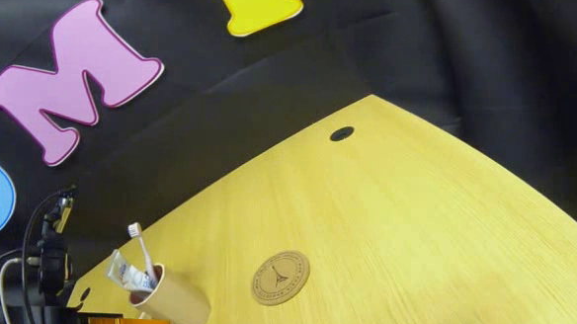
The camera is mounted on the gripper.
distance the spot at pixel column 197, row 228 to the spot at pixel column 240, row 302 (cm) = 30
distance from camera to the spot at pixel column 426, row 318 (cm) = 22
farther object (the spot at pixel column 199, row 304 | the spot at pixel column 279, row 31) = spot at pixel column 279, row 31
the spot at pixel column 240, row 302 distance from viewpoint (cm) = 36
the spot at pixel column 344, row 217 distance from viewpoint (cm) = 41
